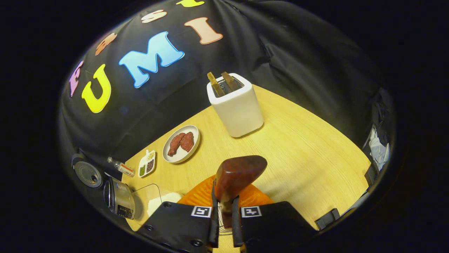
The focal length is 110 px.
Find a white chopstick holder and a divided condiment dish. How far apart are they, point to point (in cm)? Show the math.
White chopstick holder: pixel (236, 105), depth ≈ 26.7 cm
Divided condiment dish: pixel (147, 163), depth ≈ 44.7 cm
Gap in the image plane ≈ 49.4 cm
Depth gap = 44.7 - 26.7 = 18.0 cm
Straight-line distance = √(gap in the image plane² + depth gap²) = √(49.4² + 18.0²) = 52.6 cm
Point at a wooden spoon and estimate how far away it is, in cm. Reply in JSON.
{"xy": [238, 174], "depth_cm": 6.8}
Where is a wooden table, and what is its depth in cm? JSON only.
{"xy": [309, 154], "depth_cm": 21.2}
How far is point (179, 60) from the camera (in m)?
0.499
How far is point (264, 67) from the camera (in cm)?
63.7
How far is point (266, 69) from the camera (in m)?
0.641
